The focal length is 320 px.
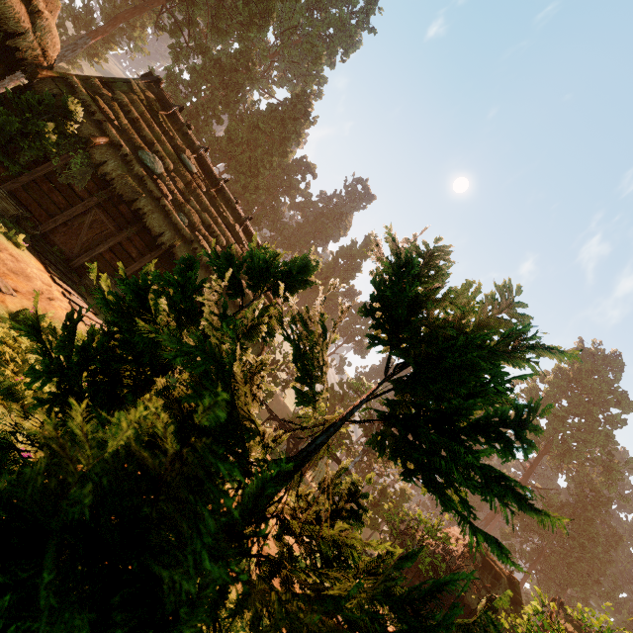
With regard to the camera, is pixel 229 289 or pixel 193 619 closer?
pixel 193 619

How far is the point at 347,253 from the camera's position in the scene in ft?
196

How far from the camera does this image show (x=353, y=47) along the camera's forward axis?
58.6 m

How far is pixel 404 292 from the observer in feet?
3.34

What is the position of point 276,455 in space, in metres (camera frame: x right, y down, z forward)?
(-2.67, 9.26, 21.09)

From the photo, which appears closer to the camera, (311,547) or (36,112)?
(311,547)

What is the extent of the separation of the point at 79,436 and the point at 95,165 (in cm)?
1420

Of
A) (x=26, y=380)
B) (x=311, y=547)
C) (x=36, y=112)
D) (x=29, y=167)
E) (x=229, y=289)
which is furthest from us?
(x=29, y=167)

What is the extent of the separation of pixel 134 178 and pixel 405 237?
13.5 meters

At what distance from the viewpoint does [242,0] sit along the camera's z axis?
3203 cm

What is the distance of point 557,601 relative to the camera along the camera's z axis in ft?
68.2

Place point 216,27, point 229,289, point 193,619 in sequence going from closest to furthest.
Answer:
point 193,619
point 229,289
point 216,27

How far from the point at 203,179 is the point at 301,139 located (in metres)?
31.1

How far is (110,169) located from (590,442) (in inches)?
2469

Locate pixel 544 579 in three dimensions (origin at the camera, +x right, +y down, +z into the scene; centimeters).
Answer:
(3498, 4029, 4856)

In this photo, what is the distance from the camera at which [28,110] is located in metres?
9.25

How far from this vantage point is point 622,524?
229 ft

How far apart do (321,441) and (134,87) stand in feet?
56.8

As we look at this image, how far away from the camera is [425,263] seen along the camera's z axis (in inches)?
41.1

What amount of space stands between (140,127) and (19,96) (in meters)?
4.20

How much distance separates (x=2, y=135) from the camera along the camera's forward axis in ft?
28.8

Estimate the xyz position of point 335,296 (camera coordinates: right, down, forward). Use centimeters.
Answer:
(347, -364, 5688)

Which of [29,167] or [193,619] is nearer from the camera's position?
[193,619]
